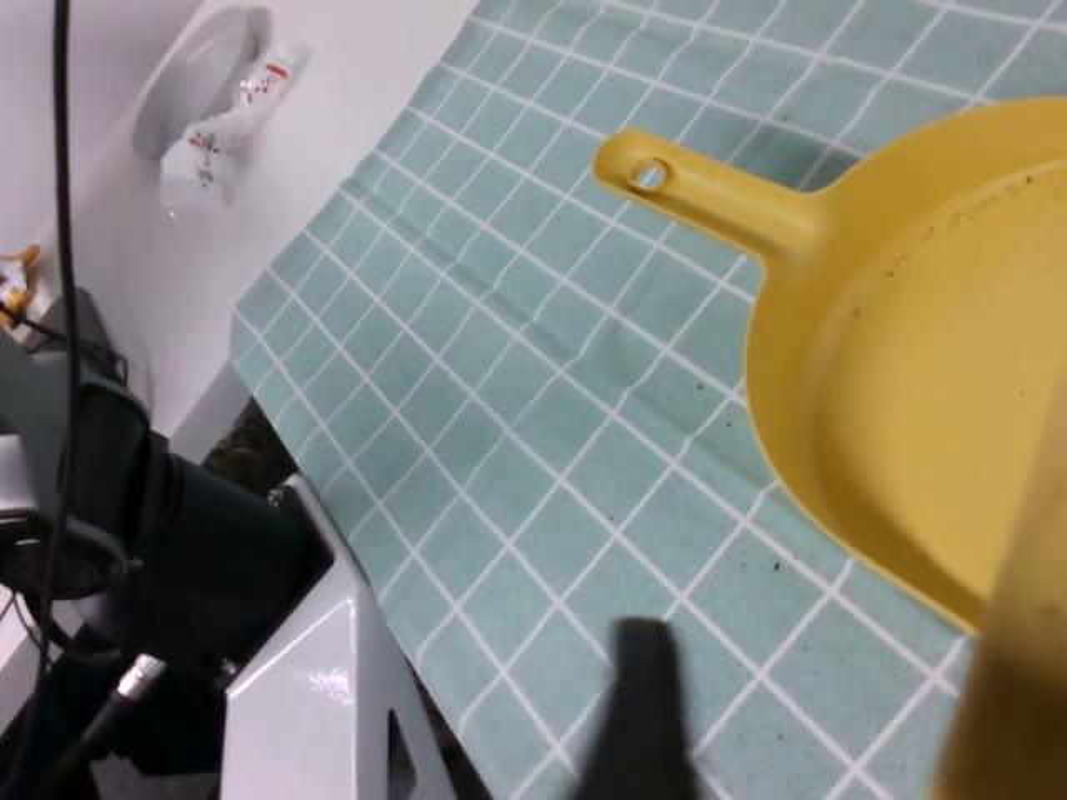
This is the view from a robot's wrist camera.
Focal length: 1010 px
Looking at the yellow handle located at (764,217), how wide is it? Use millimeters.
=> The real width of the yellow handle located at (764,217) is roughly 29 millimeters.
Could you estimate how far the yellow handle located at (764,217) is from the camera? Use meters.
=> The camera is separated from the yellow handle located at (764,217) by 0.422 meters.
